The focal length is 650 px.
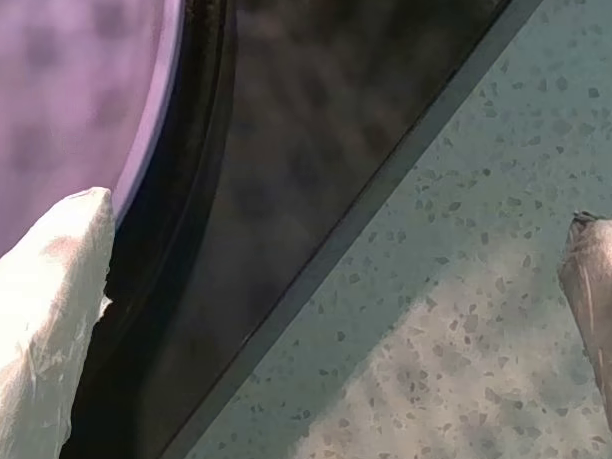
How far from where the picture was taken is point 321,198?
15.8 cm

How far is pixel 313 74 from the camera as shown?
0.515 ft

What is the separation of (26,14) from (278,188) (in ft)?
0.25

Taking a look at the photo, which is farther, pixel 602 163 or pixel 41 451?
pixel 602 163

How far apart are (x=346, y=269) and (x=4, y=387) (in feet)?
0.48

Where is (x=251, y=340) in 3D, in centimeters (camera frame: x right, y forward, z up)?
(-1.4, 16.6, -2.9)

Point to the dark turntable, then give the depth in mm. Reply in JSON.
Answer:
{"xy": [198, 147], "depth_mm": 161}

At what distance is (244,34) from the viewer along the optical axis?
0.16 metres

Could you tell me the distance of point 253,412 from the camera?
22.3 centimetres

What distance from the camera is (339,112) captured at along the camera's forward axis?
0.16 meters

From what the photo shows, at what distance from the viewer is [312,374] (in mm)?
217

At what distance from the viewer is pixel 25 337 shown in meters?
0.09

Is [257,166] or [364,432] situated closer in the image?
[257,166]

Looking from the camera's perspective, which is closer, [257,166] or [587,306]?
[587,306]

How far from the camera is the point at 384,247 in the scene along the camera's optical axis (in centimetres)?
21.0

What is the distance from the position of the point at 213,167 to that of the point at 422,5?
6.3cm

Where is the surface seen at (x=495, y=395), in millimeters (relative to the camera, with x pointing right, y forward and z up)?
(59, 201, -52)

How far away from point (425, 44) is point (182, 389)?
106mm
